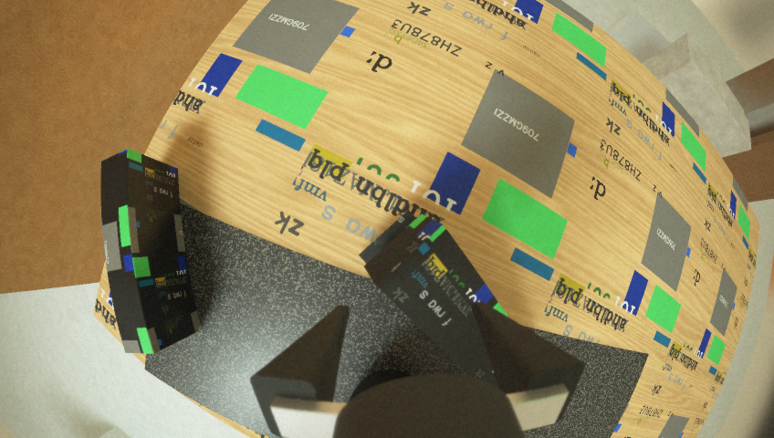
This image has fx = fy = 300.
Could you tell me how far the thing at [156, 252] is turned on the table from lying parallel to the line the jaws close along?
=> 80°
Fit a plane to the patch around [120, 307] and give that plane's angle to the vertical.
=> 90°
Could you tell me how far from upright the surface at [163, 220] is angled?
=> 0°
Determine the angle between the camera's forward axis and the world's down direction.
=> 5°
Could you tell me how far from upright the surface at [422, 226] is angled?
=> 22°
